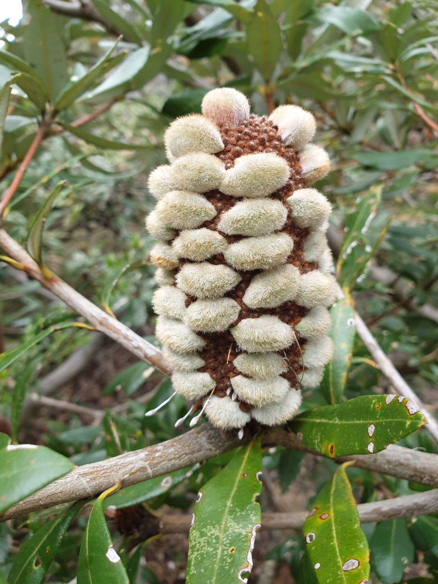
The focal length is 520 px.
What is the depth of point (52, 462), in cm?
13.7
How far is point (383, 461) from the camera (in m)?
0.190
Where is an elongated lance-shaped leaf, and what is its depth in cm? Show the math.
Position in the image: (358, 424)
Edges: (292, 430), (422, 415)
Apparent size = sqrt((422 - 292)^2 + (430 - 415)^2) = 131 px
Actual size: about 4.2 cm
Depth = focal length * actual size / apparent size = 520 * 4.2 / 131 = 16.7 cm
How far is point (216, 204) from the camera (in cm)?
17.9
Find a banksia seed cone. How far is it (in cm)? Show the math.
Position in the image: (242, 259)
Edges: (235, 91), (247, 420)
Apparent size = sqrt((247 - 235)^2 + (420 - 91)^2) = 329 px
Actual size: about 11.4 cm
Depth = focal length * actual size / apparent size = 520 * 11.4 / 329 = 18.0 cm
